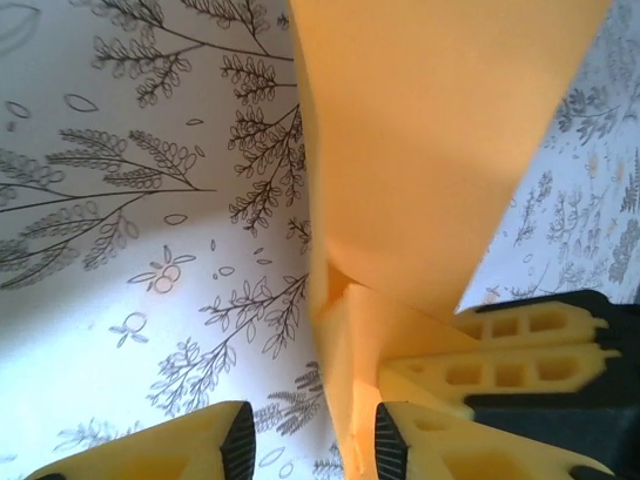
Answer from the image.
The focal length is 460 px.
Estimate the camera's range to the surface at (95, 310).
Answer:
117 mm
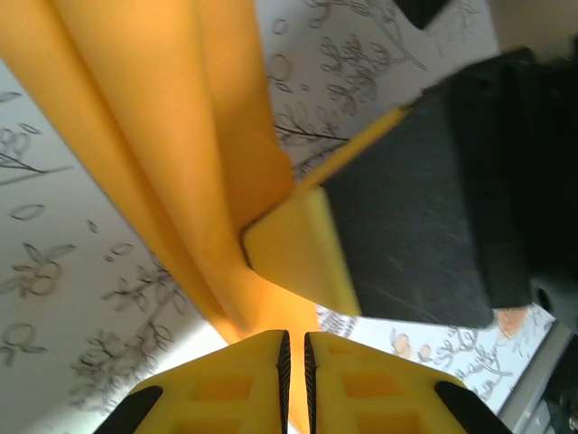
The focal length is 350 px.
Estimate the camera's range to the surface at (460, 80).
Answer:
80 mm
